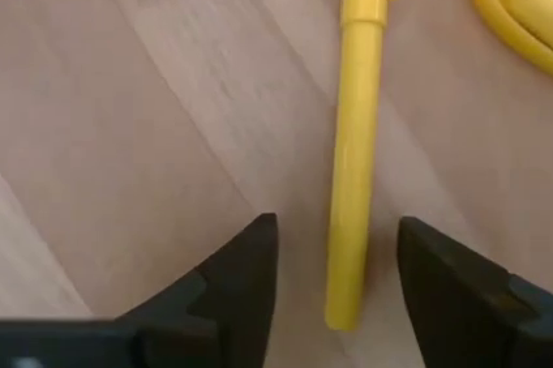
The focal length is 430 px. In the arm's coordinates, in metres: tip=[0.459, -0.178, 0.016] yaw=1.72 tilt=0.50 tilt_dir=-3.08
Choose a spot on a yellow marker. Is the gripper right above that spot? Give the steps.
Yellow marker: at (532, 16)
Spot straight below the gripper: (340, 246)
Gap right in the image ≈ 0.055 m
Gap up in the image ≈ 0.064 m
Image right, in the arm's axes = (cos(yaw), sin(yaw)) = (cos(1.72), sin(1.72)) = (-0.149, 0.989)
Image up, in the arm's axes = (-sin(yaw), cos(yaw)) = (-0.989, -0.149)
Move = gap right × image right + gap up × image up = 0.055 × (-0.149, 0.989) + 0.064 × (-0.989, -0.149) = (-0.071, 0.045) m
Target = tip + move = (0.459, -0.178) + (-0.071, 0.045) = (0.388, -0.133) m
Length of the move = √((-0.071)² + 0.045²) = 0.084 m
Lined up (within 0.02 m)? 0.084 ≥ 0.02, so no
